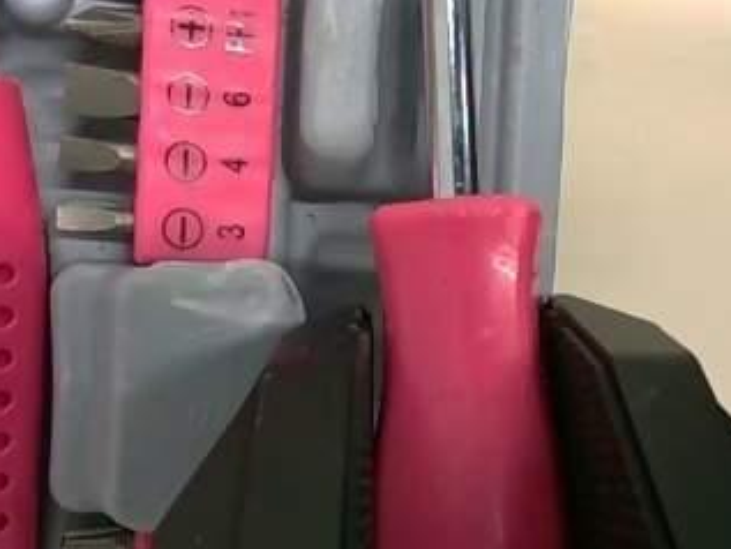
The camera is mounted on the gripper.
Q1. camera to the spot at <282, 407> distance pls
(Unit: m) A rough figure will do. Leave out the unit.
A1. 0.07

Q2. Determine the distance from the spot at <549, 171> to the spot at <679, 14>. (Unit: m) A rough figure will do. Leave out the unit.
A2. 0.04

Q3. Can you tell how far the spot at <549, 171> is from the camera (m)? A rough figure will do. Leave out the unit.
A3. 0.11

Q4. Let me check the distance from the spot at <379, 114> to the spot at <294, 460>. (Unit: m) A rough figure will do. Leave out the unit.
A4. 0.06

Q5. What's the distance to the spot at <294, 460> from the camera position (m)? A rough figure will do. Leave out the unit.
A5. 0.07

